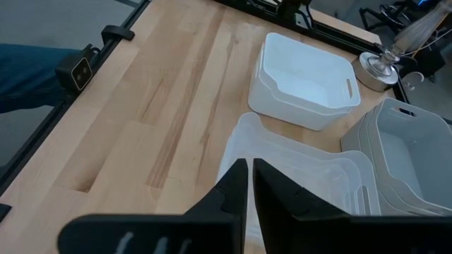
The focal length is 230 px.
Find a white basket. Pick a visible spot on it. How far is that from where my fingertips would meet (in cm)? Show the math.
Where the fingertips would meet: pixel (249, 166), depth ≈ 10.9 cm
White basket: pixel (305, 90), depth ≈ 51.2 cm
Ahead = object depth − fingertip depth = 51.2 − 10.9 = 40.3 cm
Right of the fingertips ≈ 16.5 cm
Down from the fingertips ≈ -10.2 cm
Distance = √(ahead² + right² + down²) = √(40.3² + 16.5² + (-10.2)²) = 44.7 cm
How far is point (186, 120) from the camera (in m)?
0.41
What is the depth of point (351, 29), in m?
0.78
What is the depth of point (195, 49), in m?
0.53
